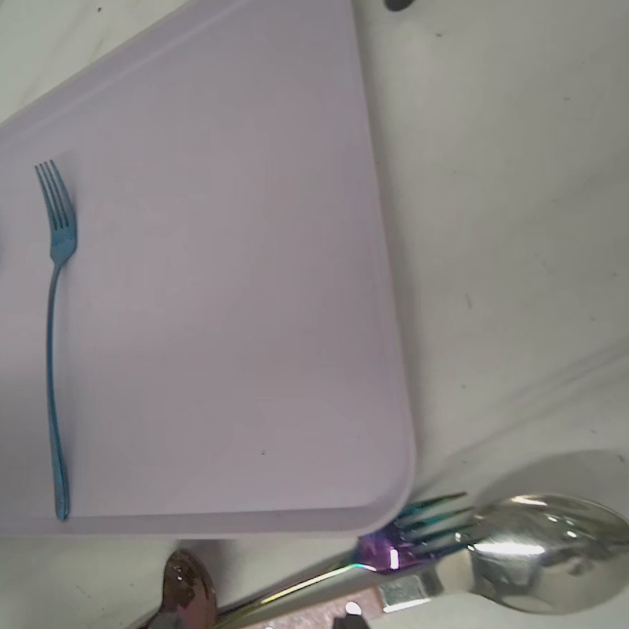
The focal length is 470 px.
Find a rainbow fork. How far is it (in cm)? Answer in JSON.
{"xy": [381, 551], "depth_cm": 20.7}
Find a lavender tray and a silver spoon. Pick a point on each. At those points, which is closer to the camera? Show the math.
Lavender tray: at (223, 279), depth ≈ 25.5 cm
Silver spoon: at (548, 552), depth ≈ 16.3 cm
Comparison: 16.3 < 25.5
Closer to the camera: silver spoon
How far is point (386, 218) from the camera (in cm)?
21.6
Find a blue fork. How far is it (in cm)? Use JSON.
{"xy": [61, 242], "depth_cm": 31.6}
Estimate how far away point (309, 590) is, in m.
0.226
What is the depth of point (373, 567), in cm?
21.0
